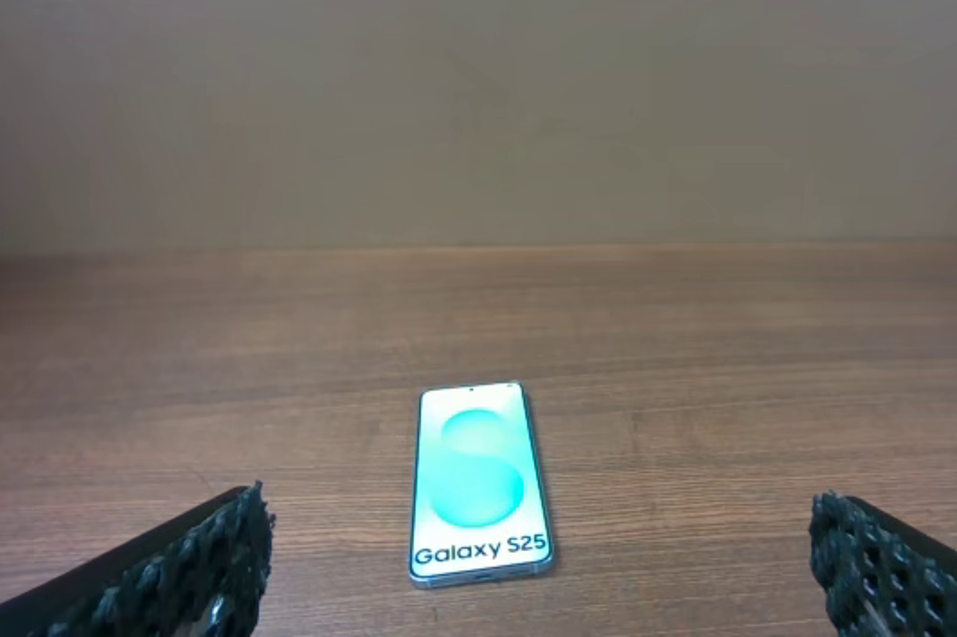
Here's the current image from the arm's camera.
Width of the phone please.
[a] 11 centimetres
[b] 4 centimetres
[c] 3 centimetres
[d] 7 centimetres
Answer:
[d] 7 centimetres
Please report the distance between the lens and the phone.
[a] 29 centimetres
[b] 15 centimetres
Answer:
[a] 29 centimetres
